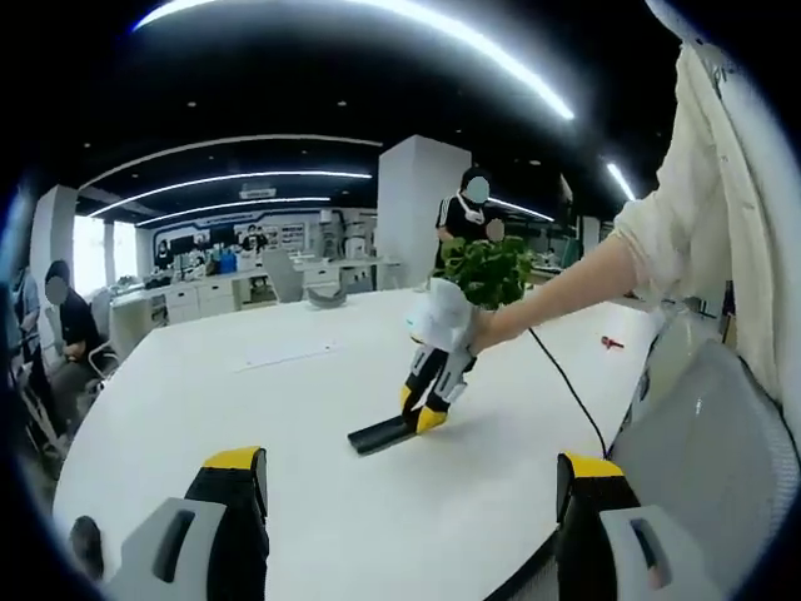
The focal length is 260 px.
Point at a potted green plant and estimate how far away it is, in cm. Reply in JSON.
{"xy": [491, 272], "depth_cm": 78.8}
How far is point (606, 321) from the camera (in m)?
0.870
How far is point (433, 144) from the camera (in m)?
2.587
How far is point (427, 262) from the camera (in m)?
2.970
